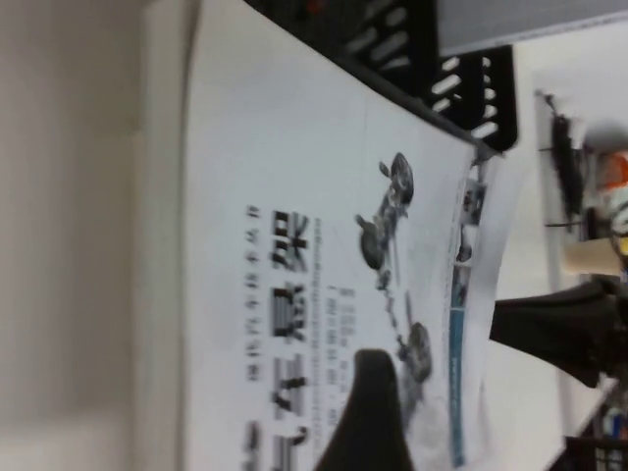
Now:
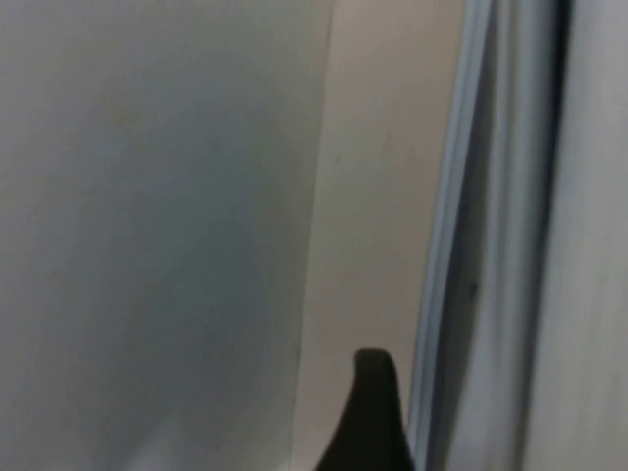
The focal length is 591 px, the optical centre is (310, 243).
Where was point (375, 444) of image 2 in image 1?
on the gripper
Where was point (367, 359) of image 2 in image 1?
on the gripper
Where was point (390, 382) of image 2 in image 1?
on the gripper
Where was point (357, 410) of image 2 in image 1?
on the gripper
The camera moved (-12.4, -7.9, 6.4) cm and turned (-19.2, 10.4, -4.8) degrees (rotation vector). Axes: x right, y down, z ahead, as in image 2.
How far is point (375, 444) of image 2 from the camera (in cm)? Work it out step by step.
Same point in image 1: it moves with the camera, so can't triangulate
Depth by eye ≈ 7.5 cm
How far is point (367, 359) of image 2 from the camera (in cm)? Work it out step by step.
Same point in image 1: it moves with the camera, so can't triangulate
Depth by eye ≈ 10.6 cm
